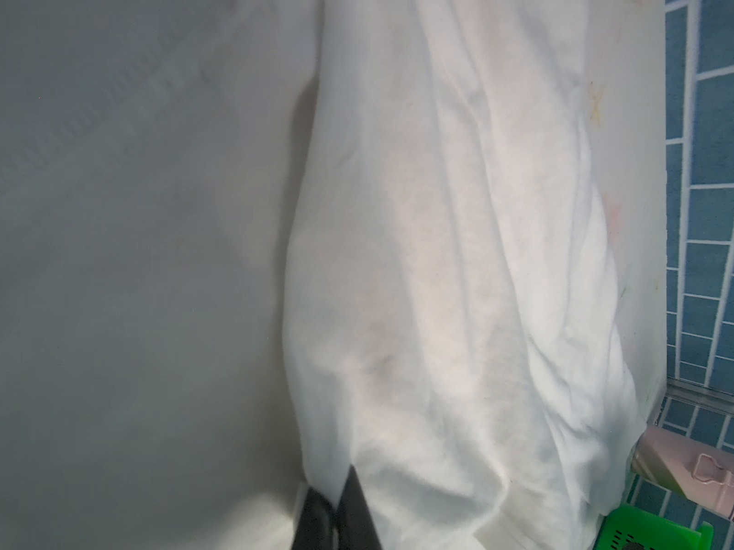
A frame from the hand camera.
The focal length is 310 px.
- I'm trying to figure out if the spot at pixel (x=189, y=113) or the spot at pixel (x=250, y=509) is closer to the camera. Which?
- That's the spot at pixel (x=189, y=113).
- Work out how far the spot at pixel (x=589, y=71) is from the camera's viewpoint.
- Its depth is about 18.7 cm.
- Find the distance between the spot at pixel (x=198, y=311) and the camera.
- I'd say 6.7 cm.
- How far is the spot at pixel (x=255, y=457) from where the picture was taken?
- 8.1 cm.
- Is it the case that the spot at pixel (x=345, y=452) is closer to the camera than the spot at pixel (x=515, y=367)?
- yes
